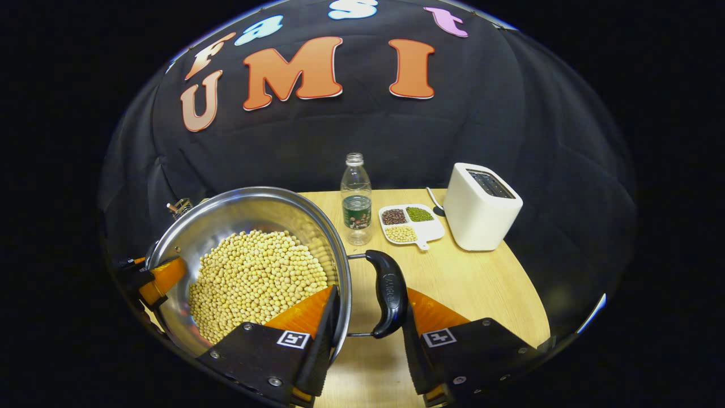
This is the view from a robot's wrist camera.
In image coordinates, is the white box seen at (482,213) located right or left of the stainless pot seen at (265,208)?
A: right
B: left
A: right
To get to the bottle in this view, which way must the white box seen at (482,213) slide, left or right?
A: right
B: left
B: left
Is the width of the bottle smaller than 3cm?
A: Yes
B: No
B: No
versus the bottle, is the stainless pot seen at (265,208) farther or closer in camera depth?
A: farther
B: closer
B: closer
